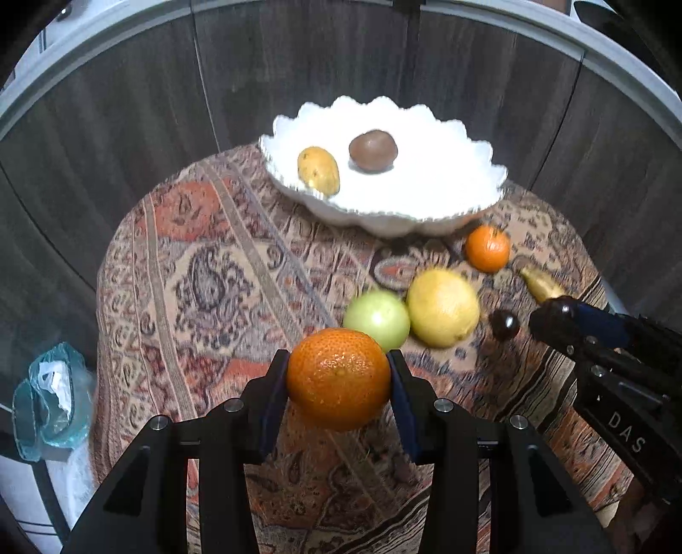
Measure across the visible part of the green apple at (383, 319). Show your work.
Physical size ~ 4.7 cm
Edge pixels: (351, 300), (408, 334)
Size in pixels = sqrt((408 - 351)**2 + (334 - 300)**2) = 66 px
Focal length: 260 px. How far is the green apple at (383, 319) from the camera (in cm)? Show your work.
Depth = focal length * physical size / size in pixels = 260 * 4.7 / 66 = 18.5 cm
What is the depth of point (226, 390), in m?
0.171
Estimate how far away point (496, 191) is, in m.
0.222
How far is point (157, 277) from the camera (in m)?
0.223
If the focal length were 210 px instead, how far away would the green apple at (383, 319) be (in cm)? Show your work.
Depth = focal length * physical size / size in pixels = 210 * 4.7 / 66 = 15.0 cm
